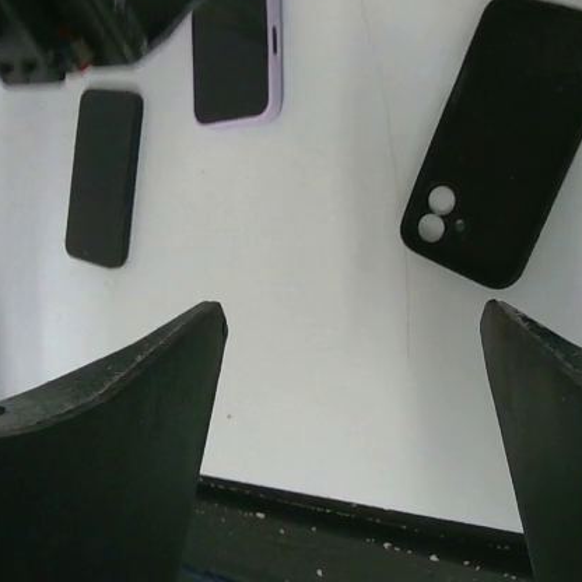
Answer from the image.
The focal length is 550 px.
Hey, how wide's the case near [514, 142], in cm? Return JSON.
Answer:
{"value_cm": 7.7}
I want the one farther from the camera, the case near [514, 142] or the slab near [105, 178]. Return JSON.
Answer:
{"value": "slab"}
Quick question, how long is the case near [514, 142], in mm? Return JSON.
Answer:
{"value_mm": 152}
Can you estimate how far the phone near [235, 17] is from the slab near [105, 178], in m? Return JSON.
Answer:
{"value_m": 0.178}
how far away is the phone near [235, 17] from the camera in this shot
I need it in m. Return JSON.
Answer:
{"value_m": 0.383}
